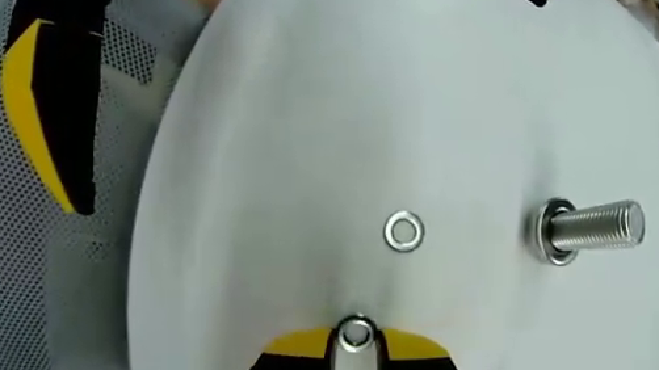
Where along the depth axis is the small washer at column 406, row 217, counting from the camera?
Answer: Roughly 13.1 cm from the viewpoint.
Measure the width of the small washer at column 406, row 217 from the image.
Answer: About 1.9 cm across.
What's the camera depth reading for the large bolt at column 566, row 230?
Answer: Depth: 10.0 cm.
